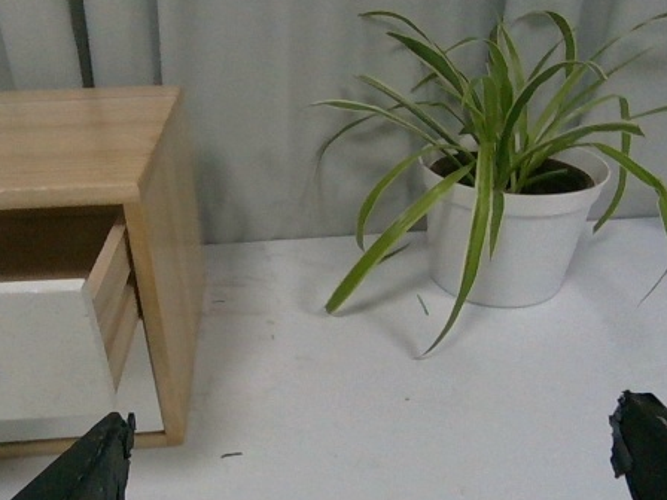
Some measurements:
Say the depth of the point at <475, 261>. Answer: 51.0cm
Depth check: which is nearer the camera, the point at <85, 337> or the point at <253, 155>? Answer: the point at <85, 337>
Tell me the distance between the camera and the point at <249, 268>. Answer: 69.0cm
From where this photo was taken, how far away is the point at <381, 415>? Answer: 47.7cm
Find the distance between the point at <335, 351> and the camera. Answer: 55.0cm
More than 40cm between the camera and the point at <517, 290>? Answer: yep
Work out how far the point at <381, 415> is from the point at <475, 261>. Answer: 15.2cm
